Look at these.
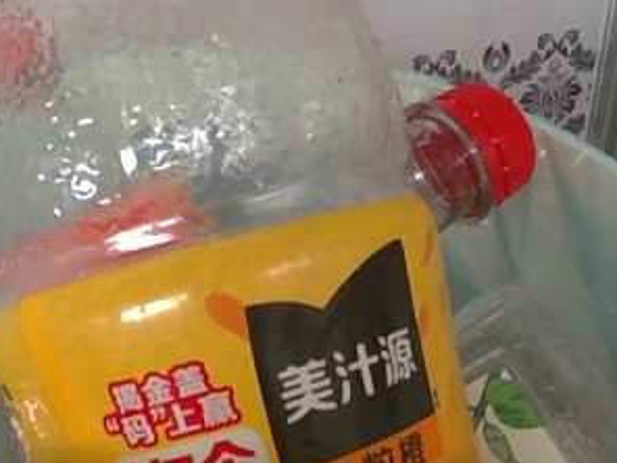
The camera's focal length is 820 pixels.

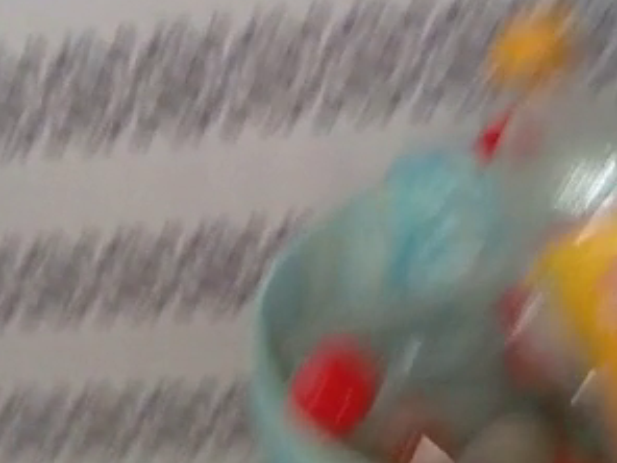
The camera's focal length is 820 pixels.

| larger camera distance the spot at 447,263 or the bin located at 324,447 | the spot at 447,263 |
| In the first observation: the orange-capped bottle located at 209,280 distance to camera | 3.3 inches |
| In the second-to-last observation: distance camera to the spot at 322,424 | 3.4 inches |
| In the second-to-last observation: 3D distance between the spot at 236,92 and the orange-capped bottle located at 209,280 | 1.0 inches |
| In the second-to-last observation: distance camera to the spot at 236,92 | 3.8 inches |
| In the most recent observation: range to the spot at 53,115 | 20.5 inches |
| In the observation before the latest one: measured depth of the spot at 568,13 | 14.6 inches |
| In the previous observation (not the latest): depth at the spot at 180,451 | 3.3 inches |
